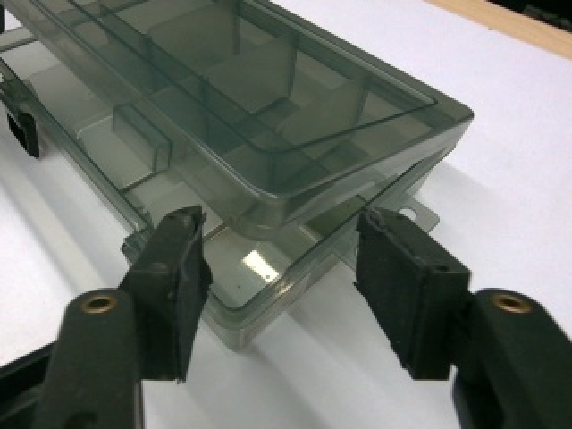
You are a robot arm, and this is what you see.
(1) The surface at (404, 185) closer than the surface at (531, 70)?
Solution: Yep
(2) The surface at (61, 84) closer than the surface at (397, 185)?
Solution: Nope
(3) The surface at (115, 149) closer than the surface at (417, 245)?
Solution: Nope
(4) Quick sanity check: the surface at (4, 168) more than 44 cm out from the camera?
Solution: Nope
